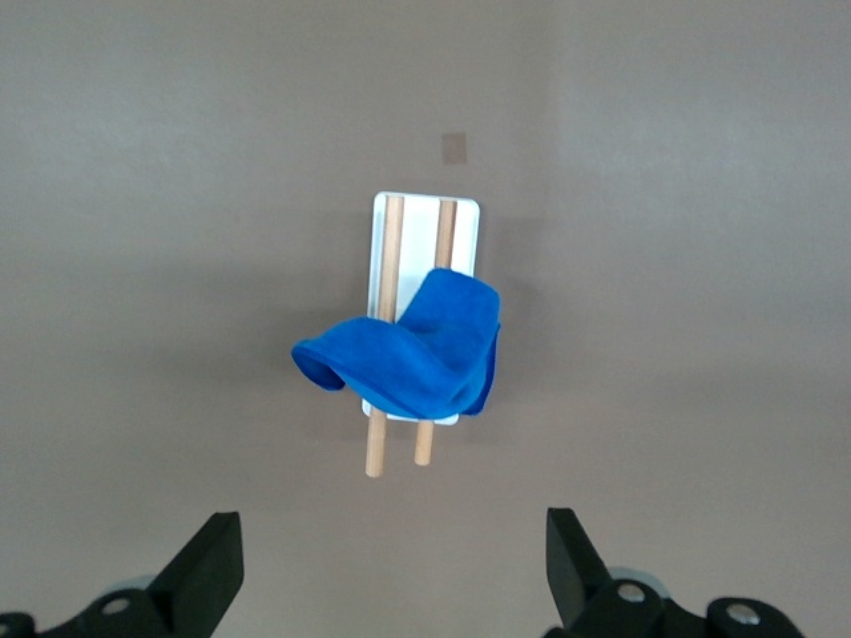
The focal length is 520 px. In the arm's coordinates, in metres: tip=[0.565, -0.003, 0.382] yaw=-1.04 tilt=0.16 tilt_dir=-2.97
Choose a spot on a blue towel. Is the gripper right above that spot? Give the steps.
Blue towel: pixel (423, 366)
Spot straight below the gripper: (433, 332)
Gap right in the image ≈ -0.007 m
Gap up in the image ≈ -0.017 m
Image right, in the arm's axes = (cos(yaw), sin(yaw)) = (cos(-1.04), sin(-1.04)) = (0.506, -0.862)
Image up, in the arm's axes = (-sin(yaw), cos(yaw)) = (0.862, 0.506)
Move = gap right * image right + gap up * image up = -0.007 * (0.506, -0.862) + (-0.017) * (0.862, 0.506) = (-0.018, -0.003) m
Goal = tip + move = (0.565, -0.003) + (-0.018, -0.003) = (0.547, -0.006) m
Distance to move = sqrt((-0.018)^2 + (-0.003)^2) = 0.018 m
Lined up (within 0.02 m)? 0.018 < 0.02, so yes
